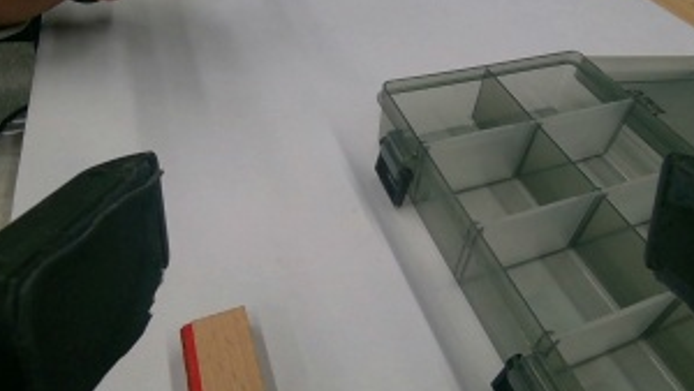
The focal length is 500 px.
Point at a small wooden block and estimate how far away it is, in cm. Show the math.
Location: (225, 382)
Opposite edges: (189, 372), (255, 358)
Apparent size = sqrt((255 - 189)**2 + (372 - 358)**2) = 67 px
Physical size ~ 2.3 cm
Distance from the camera = focal length * physical size / apparent size = 500 * 2.3 / 67 = 17.2 cm
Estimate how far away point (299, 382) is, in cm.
19.0
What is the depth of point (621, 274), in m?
0.215
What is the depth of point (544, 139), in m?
0.246
